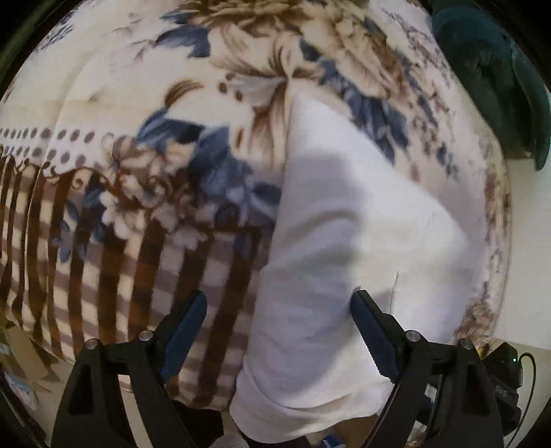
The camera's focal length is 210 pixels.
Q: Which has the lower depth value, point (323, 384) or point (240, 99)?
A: Point (323, 384).
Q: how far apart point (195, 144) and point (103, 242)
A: 95 millimeters.
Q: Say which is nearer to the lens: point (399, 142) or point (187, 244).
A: Point (187, 244).
